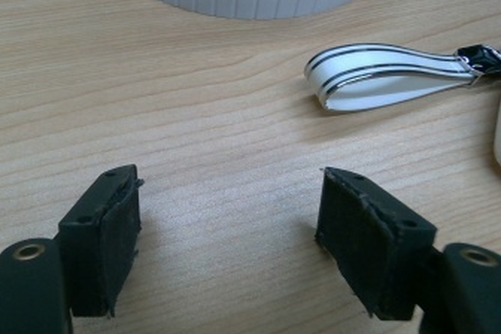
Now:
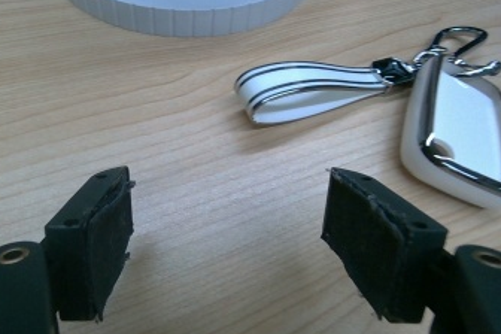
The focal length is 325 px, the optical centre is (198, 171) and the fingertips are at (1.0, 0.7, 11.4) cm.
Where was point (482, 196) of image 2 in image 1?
out of view
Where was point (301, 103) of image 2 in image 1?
[378, 90]
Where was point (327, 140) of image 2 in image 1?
[404, 133]
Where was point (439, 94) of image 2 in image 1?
out of view
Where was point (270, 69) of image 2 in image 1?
[344, 51]
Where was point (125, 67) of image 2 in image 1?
[185, 48]
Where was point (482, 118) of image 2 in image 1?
out of view
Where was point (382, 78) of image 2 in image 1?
[470, 67]
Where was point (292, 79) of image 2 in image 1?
[368, 63]
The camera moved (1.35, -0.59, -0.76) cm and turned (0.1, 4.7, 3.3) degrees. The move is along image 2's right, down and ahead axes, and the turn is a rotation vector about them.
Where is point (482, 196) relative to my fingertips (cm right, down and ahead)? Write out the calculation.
In image 1: out of view, so can't triangulate
Estimated depth ≈ 11.9 cm
Right of the camera = (x − centre x) × depth ÷ focal length = (482 − 198) × 11.9 ÷ 325 = 10.4 cm
Down from the camera = (y − centre y) × depth ÷ focal length = (196 − 171) × 11.9 ÷ 325 = 0.9 cm
From the fingertips = (right, down, depth) − fingertips = (10.4, 0.9, 11.9) − (1.0, 0.7, 11.4) = (9.4, 0.2, 0.5) cm
Between the fingers? no
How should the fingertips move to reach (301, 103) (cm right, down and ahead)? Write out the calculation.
In image 1: (378, 90)
Lens distortion: small
With the camera's turn undone = (378, 90) rotated by (-0.1, -4.7, -3.3) degrees = (340, 85)
Parallax in x = 340 − 301 = 39 px
Pixels from centre = 340 − 198 = 142 px
Depth = (focal length × move right − pixels from centre × move ahead) ÷ parallax = (325 × 1.35 − 142 × (-0.76)) ÷ 39 = (438.75 − (-107.92)) ÷ 39 = 546.67 ÷ 39 = 14.0 cm
Right of the camera = (x − centre x) × depth ÷ focal length = (301 − 198) × 14.0 ÷ 325 = 4.4 cm
Down from the camera = (y − centre y) × depth ÷ focal length = (103 − 171) × 14.0 ÷ 325 = -2.9 cm
From the fingertips = (right, down, depth) − fingertips = (4.4, -2.9, 14.0) − (1.0, 0.7, 11.4) = (3.4, -3.6, 2.6) cm
Between the fingers? no
